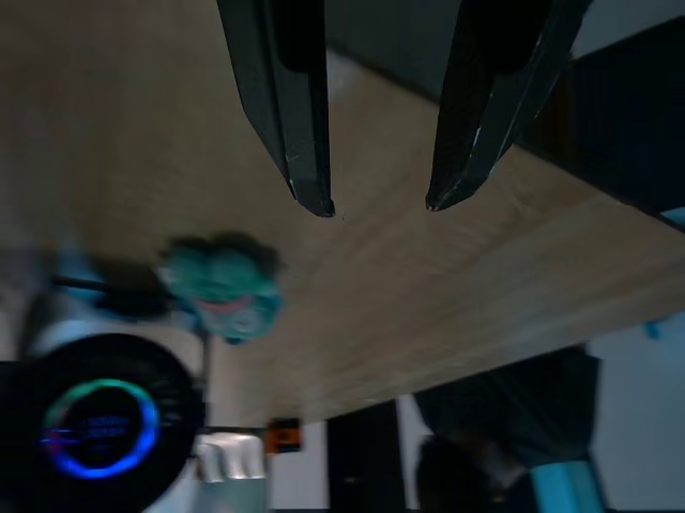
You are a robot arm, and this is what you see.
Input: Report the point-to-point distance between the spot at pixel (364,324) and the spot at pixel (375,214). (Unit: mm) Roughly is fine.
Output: About 215 mm
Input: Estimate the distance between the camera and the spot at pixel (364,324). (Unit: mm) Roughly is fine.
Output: About 456 mm
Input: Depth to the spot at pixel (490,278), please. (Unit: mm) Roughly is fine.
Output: About 364 mm
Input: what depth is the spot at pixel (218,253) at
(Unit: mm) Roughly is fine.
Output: About 281 mm
